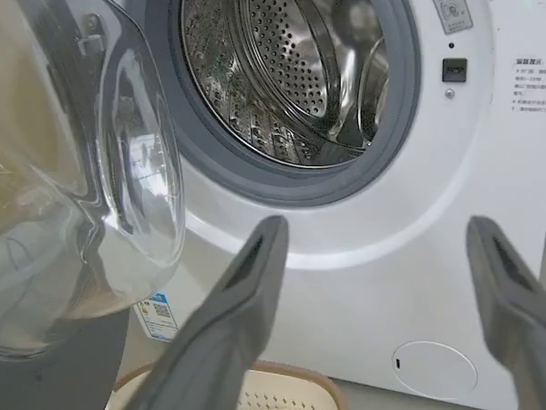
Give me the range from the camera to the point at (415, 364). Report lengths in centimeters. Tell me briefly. In this image, the depth of the point at (415, 364) is roughly 57.4 cm.
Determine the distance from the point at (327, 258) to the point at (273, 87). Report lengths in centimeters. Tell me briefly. The distance separating the point at (327, 258) and the point at (273, 87) is roughly 45.6 cm.
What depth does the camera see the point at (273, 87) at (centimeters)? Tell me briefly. The range from the camera to the point at (273, 87) is 89.9 cm.
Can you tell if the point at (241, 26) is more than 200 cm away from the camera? no
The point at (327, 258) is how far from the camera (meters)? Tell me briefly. From the viewpoint of this photo, the point at (327, 258) is 0.561 m away.
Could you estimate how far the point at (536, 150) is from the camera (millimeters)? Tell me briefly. The distance from the camera to the point at (536, 150) is 367 mm.
